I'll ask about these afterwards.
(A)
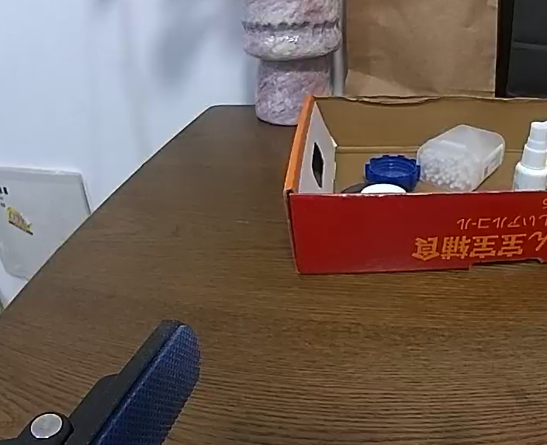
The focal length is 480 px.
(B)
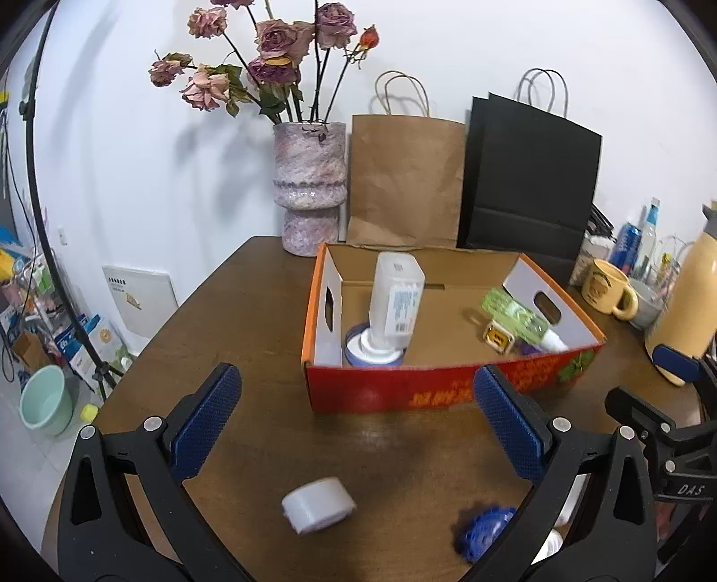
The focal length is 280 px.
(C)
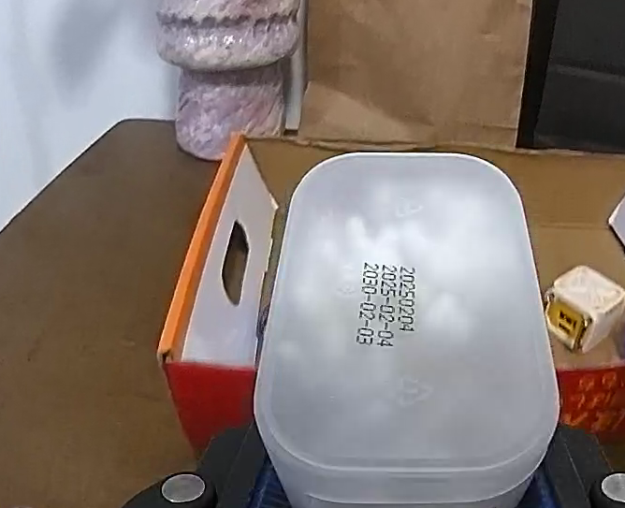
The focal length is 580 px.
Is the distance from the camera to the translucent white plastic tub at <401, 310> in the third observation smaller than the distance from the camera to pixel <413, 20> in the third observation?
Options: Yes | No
Yes
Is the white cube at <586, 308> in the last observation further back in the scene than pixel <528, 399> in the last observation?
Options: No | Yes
Yes
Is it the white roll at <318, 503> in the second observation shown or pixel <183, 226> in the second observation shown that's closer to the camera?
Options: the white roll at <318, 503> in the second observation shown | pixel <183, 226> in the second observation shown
the white roll at <318, 503> in the second observation shown
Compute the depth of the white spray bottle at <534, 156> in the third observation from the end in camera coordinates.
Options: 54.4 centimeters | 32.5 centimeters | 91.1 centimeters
32.5 centimeters
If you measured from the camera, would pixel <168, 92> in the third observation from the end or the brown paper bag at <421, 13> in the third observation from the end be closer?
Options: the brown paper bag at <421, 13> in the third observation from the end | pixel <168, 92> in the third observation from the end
the brown paper bag at <421, 13> in the third observation from the end
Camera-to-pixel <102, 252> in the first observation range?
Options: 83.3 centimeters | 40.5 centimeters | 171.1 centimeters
40.5 centimeters
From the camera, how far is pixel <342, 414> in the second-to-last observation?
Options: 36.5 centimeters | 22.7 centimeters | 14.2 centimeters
22.7 centimeters
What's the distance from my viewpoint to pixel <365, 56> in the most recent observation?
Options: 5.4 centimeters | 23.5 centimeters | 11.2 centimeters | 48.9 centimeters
48.9 centimeters
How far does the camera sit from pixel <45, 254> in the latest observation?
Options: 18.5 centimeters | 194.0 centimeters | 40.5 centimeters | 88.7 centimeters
40.5 centimeters
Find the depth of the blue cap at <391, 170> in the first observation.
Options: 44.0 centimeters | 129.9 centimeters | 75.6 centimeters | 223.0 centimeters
44.0 centimeters
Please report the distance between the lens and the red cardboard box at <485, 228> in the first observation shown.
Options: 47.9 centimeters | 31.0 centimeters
31.0 centimeters
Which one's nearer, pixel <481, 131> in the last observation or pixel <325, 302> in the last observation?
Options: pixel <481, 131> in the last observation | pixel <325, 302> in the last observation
pixel <325, 302> in the last observation
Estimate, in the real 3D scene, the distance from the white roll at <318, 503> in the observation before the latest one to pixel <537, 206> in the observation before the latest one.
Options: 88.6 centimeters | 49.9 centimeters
49.9 centimeters
